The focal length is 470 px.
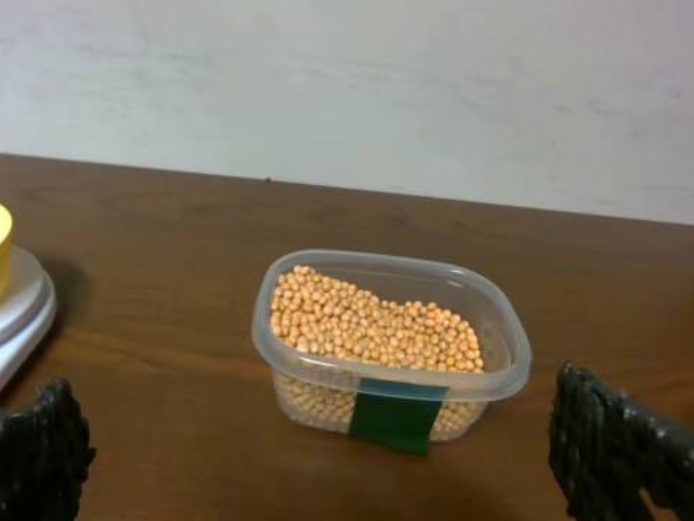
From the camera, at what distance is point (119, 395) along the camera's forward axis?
11.31 inches

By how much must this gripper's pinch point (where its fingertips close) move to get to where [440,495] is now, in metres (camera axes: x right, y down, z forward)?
(0.059, 0.096, 0.170)

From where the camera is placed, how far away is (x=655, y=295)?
0.478 m

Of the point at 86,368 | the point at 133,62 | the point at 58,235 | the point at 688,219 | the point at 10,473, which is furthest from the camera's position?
the point at 688,219

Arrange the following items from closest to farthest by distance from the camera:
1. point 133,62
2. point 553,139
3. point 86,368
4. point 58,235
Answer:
point 86,368 < point 58,235 < point 133,62 < point 553,139

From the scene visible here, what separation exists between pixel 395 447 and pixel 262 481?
0.081 meters

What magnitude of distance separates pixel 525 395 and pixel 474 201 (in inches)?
13.16

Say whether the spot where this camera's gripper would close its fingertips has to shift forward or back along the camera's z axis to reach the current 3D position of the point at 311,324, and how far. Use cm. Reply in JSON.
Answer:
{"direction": "forward", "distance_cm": 17.4}

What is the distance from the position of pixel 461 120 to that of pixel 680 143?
273 millimetres

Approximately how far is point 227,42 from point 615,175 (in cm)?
50.8

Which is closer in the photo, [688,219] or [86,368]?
[86,368]

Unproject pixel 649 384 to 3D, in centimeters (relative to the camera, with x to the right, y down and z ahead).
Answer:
(22.4, 9.2, 36.8)

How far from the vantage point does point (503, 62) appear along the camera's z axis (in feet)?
1.804

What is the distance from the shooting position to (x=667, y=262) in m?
0.545

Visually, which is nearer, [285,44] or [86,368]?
[86,368]

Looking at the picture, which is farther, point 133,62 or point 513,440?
point 133,62

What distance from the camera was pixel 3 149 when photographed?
0.564 m

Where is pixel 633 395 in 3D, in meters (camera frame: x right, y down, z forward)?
(0.206, 0.097, 0.355)

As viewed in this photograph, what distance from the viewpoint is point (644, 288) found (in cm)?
48.6

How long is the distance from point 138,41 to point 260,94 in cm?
15.0

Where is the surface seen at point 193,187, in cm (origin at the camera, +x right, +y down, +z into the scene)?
(-18.9, -8.9, 55.8)

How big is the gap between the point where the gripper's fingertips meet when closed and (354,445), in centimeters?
20.4

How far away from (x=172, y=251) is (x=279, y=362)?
0.808 ft

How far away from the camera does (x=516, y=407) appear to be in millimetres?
328

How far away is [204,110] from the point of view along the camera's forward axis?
1.828 ft

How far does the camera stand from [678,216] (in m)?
0.661

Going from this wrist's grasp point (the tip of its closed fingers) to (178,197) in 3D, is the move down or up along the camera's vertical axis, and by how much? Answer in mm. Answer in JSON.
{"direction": "up", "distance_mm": 108}
